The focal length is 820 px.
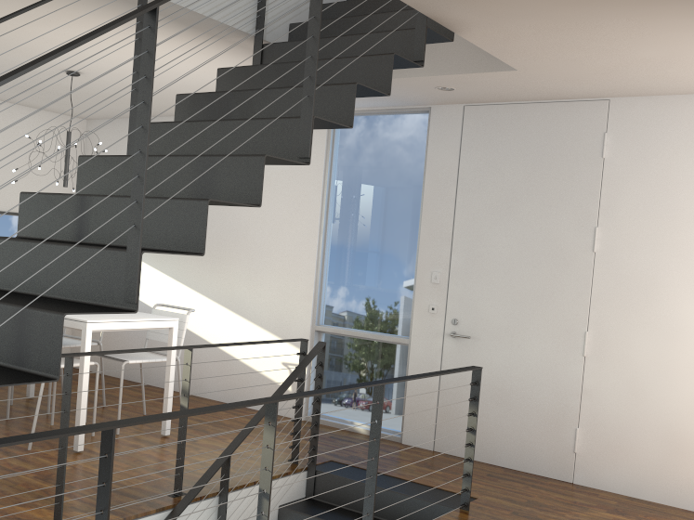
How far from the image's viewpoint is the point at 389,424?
5531 millimetres

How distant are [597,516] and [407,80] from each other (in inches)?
99.0

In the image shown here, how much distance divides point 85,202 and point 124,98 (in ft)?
11.4

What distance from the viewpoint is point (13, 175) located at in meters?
6.62

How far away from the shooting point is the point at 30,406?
5.45 meters

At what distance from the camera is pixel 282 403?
5.91 meters

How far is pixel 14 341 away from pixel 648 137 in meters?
3.66

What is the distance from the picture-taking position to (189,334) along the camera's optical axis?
6429 millimetres

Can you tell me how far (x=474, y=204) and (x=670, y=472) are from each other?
1.88 metres

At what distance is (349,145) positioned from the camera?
18.9 ft

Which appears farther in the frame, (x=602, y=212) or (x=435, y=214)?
(x=435, y=214)

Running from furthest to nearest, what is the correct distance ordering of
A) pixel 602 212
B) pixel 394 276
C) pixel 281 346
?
pixel 281 346
pixel 394 276
pixel 602 212

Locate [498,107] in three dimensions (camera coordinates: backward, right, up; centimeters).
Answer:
(-510, 92, 93)

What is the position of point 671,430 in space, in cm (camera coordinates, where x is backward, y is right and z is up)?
(-449, 173, -91)

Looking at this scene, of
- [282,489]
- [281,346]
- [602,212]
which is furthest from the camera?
[281,346]

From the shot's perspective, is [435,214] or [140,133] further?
[435,214]

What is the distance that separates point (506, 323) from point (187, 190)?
9.02 feet

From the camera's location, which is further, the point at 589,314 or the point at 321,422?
the point at 321,422

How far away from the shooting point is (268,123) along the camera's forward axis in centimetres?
293

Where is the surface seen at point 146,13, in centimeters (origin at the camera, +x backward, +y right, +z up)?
(-222, -54, 67)

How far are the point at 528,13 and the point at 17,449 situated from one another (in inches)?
132

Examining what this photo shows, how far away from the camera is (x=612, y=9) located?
125 inches

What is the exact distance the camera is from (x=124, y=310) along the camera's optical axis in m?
2.21
